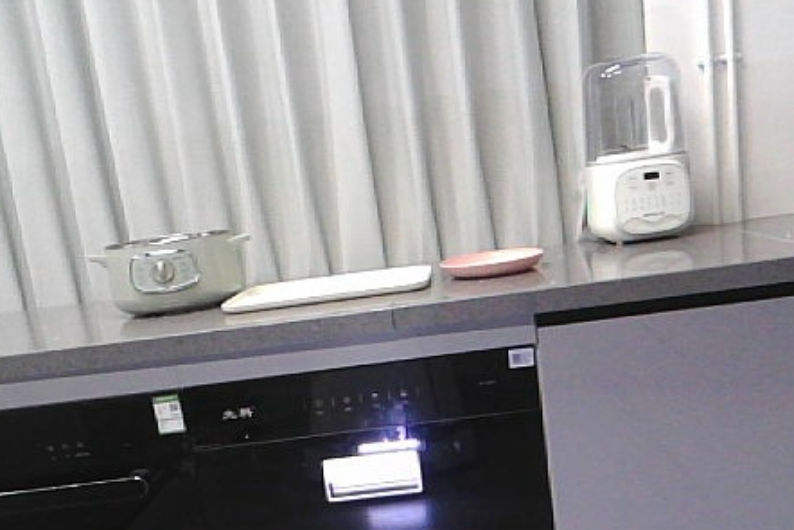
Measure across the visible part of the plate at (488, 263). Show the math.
Actual size ~ 17.1 cm
Edge pixels: (446, 269), (539, 257)
Size in pixels = sqrt((539 - 446)**2 + (269 - 257)**2) = 94 px
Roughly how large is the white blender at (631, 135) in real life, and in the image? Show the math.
Actual size ~ 36.1 cm
Edge pixels: (623, 60), (642, 237)
Size in pixels = sqrt((642 - 623)**2 + (237 - 60)**2) = 178 px
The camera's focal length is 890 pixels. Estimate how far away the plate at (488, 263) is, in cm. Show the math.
Depth = focal length * actual size / size in pixels = 890 * 17.1 / 94 = 161.9 cm
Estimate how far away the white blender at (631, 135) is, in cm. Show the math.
Depth = focal length * actual size / size in pixels = 890 * 36.1 / 178 = 180.5 cm
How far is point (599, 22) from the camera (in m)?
1.95
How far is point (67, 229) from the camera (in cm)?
208.3
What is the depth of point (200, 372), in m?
1.47
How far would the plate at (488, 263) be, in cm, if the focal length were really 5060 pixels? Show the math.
Depth = focal length * actual size / size in pixels = 5060 * 17.1 / 94 = 920.5 cm
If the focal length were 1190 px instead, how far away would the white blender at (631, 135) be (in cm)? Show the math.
Depth = focal length * actual size / size in pixels = 1190 * 36.1 / 178 = 241.3 cm
